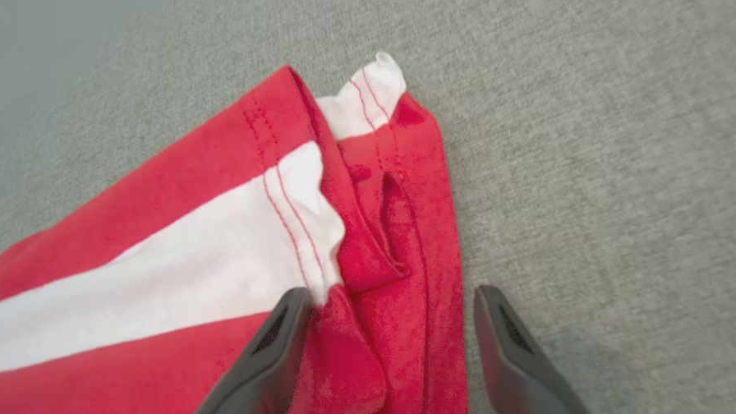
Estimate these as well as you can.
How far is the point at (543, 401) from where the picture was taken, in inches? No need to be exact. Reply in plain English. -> Seen from the camera, the point at (543, 401) lies at a depth of 3 inches.
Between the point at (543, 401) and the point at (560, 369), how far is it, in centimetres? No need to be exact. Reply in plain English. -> The Euclidean distance from the point at (560, 369) to the point at (543, 401) measures 2 centimetres.
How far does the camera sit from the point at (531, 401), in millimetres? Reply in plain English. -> Relative to the camera, the point at (531, 401) sits at a depth of 68 millimetres.
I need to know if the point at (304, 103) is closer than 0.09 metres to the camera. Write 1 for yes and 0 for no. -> 0
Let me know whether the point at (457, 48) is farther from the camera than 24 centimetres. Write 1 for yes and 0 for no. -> 0
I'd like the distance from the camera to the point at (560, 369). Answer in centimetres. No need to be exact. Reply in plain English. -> The estimated depth of the point at (560, 369) from the camera is 8 centimetres.
